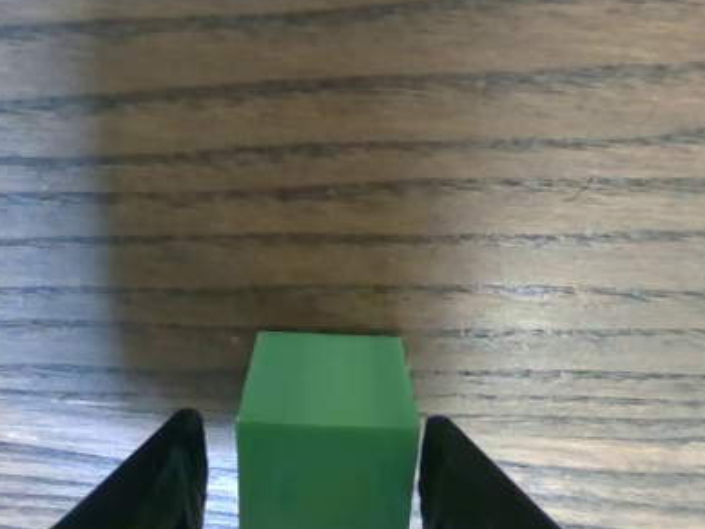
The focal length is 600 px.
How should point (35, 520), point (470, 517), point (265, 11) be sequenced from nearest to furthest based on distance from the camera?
point (470, 517) → point (265, 11) → point (35, 520)

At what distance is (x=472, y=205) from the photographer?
4.12 inches

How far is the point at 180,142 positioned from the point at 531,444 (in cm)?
8.9

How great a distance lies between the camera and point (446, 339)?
4.43 inches

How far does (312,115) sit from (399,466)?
0.057 m

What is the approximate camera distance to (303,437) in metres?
0.083

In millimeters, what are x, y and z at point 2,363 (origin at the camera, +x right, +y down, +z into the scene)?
(-67, 19, 108)

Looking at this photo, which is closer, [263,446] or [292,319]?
[263,446]

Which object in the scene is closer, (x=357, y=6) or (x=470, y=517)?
(x=470, y=517)

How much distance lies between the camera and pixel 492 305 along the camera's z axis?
0.363ft

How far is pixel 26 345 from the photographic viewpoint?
0.107 metres

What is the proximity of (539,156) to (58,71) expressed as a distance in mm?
81

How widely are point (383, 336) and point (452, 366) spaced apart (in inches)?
0.59

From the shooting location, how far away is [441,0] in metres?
0.094

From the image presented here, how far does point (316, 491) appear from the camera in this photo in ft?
0.279

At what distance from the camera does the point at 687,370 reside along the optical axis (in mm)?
117

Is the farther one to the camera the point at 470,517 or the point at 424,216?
the point at 424,216

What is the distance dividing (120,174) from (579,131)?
0.255 feet

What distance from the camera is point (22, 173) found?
9.7cm

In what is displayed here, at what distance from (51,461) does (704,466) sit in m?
0.132

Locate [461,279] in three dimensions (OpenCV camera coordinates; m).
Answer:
(0.019, 0.003, 0.109)

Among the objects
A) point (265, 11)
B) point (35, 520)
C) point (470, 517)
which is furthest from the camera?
point (35, 520)

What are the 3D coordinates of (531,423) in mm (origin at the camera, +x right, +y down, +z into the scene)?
(35, 31, 119)
